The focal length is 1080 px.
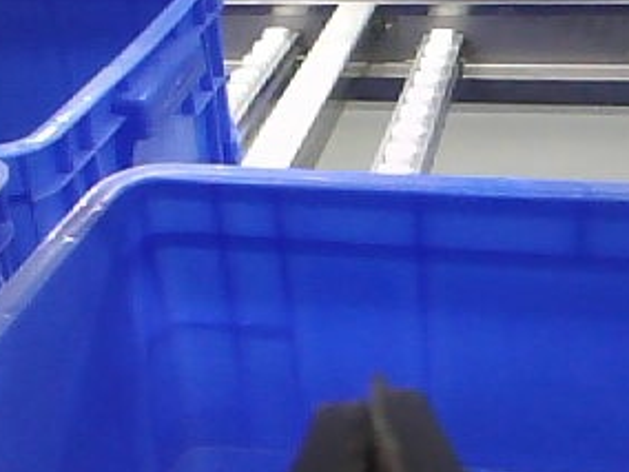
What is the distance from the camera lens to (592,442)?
0.490 m

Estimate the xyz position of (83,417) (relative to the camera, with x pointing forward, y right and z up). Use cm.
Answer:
(45.2, -9.4, -7.4)

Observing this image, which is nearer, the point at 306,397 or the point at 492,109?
the point at 306,397

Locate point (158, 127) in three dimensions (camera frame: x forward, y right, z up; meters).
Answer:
(0.639, -0.092, 0.064)

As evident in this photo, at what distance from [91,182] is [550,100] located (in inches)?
21.87

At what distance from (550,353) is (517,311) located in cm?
2.5

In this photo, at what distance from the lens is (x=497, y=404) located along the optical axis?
49.4 cm

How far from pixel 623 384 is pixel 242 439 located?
189 millimetres

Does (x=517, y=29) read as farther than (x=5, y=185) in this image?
Yes

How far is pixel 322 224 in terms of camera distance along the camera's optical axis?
0.469 metres

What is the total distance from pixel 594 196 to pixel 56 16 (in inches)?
19.83

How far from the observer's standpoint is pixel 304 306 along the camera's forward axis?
49.4cm

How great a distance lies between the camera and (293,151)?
0.810 metres

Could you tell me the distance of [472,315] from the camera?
473 millimetres

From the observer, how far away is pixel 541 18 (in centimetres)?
99.5

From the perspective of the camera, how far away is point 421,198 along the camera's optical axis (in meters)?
0.449

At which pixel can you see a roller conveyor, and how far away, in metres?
(623,85), 0.982 metres

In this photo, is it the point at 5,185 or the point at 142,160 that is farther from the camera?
the point at 142,160
